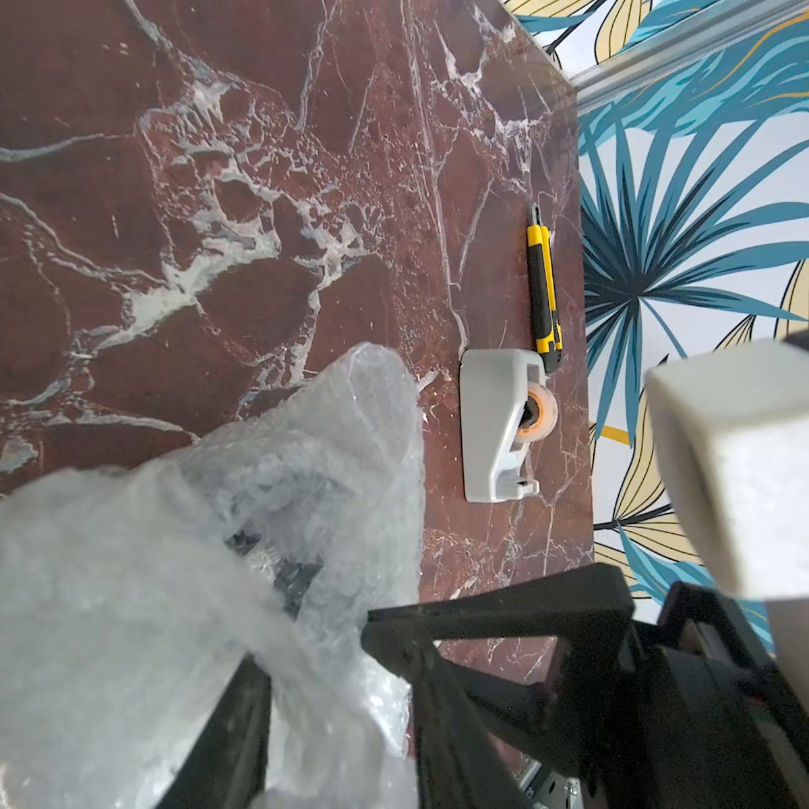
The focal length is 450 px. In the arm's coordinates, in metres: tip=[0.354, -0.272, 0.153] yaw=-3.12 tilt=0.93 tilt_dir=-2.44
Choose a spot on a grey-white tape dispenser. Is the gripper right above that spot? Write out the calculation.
Grey-white tape dispenser: pixel (497, 428)
Where the gripper would land: (108, 549)
Error right in the image ≈ 0.273 m
Error up in the image ≈ 0.047 m
Image right, in the arm's axes = (cos(yaw), sin(yaw)) = (cos(-3.12), sin(-3.12)) = (-1.000, -0.022)
Image up, in the arm's axes = (-sin(yaw), cos(yaw)) = (0.022, -1.000)
Move = error right · image right + error up · image up = 0.273 · (-1.000, -0.022) + 0.047 · (0.022, -1.000) = (-0.272, -0.053) m
New position = tip + move = (0.354, -0.272) + (-0.272, -0.053) = (0.082, -0.325) m
Length of the move = √((-0.272)² + (-0.053)²) = 0.277 m
Lined up (within 0.02 m)? 0.277 ≥ 0.02, so no
